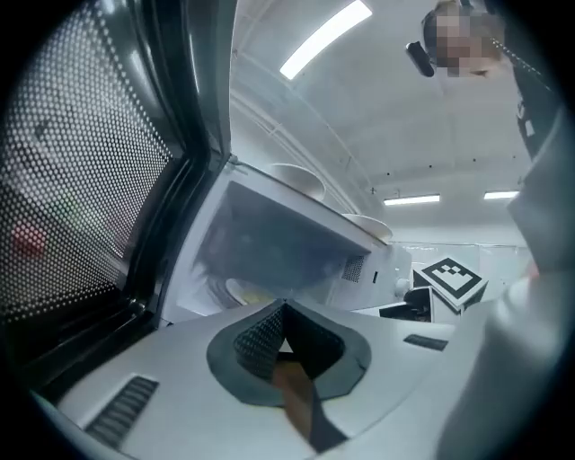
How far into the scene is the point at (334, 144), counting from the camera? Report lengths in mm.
2585 mm
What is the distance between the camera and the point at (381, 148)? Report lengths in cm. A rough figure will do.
241 cm
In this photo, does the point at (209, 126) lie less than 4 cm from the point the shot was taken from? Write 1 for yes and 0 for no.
0
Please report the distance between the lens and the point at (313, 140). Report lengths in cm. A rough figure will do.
248 cm
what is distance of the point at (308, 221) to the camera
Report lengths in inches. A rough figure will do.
8 in
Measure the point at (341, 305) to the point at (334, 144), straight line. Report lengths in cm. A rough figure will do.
321 cm
